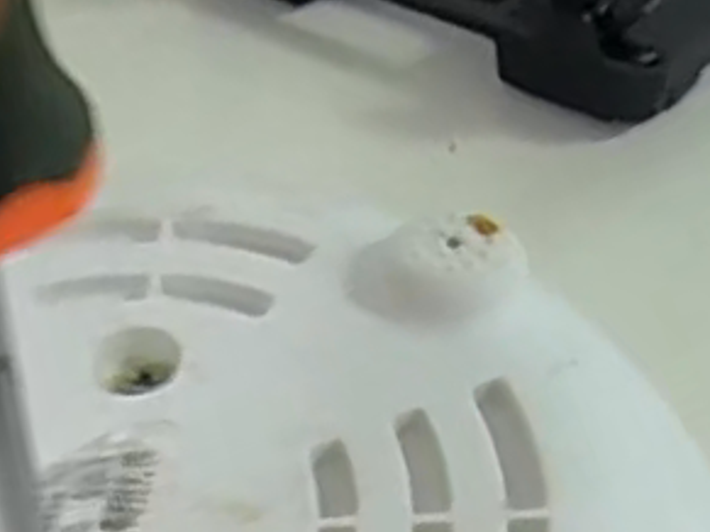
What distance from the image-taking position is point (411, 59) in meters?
0.51

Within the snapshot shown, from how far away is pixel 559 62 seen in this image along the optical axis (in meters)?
0.47

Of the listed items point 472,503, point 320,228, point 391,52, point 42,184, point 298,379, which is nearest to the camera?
point 42,184

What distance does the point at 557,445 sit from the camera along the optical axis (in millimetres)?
210

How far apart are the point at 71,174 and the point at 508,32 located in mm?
380

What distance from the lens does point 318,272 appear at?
0.795 feet

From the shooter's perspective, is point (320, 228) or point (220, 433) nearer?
point (220, 433)

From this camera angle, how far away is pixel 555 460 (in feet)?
0.68

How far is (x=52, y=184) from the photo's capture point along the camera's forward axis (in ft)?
0.37

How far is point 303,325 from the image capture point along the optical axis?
0.23 m

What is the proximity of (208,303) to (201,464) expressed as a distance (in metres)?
0.04

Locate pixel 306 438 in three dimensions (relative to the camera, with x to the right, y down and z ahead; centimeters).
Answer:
(-0.8, 2.7, 21.6)

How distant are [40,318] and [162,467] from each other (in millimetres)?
41

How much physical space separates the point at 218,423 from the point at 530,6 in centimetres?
30.2

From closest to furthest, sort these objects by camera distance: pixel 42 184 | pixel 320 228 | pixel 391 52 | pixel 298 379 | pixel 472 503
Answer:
pixel 42 184 < pixel 472 503 < pixel 298 379 < pixel 320 228 < pixel 391 52

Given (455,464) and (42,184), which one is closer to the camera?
(42,184)

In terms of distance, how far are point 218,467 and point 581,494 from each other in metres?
0.06

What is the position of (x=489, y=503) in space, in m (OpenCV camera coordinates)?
(0.020, 0.035, 0.203)

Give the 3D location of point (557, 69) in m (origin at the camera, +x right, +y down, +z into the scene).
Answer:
(0.069, -0.066, 0.465)

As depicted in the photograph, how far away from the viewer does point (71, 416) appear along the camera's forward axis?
0.728 ft

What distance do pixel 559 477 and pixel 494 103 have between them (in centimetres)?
29.4

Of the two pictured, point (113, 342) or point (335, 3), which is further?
point (335, 3)

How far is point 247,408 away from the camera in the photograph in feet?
0.73
